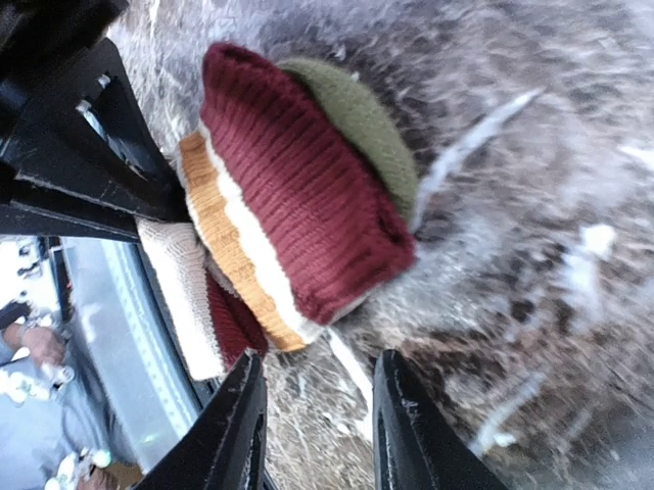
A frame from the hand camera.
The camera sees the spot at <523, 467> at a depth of 68 millimetres.
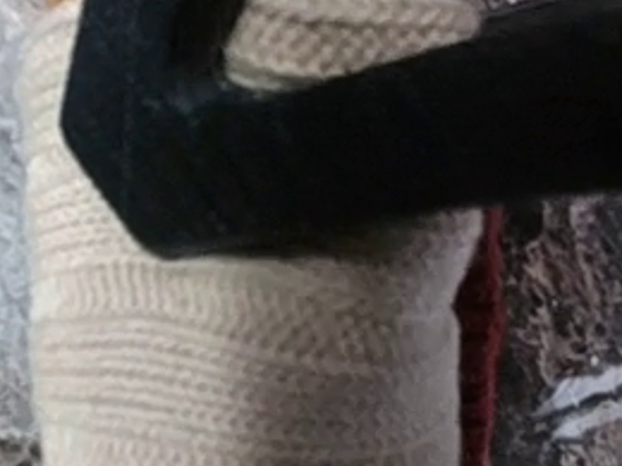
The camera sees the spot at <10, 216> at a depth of 91 millimetres.
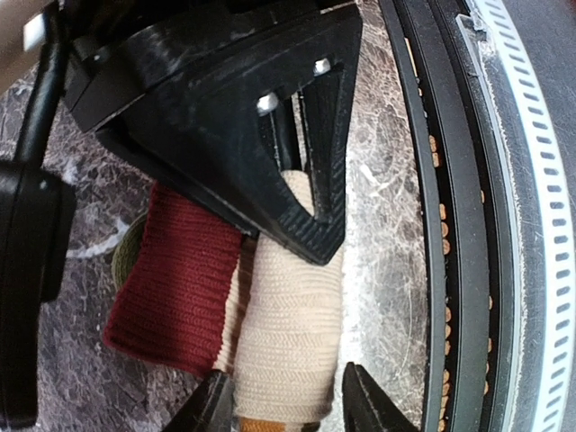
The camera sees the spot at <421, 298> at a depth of 129 millimetres.
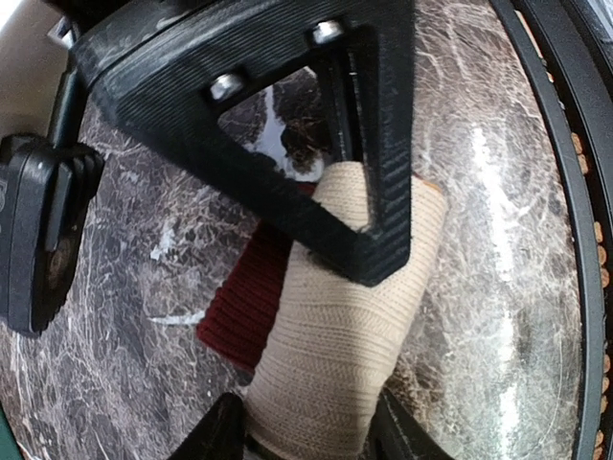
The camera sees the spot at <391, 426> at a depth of 65 millimetres.
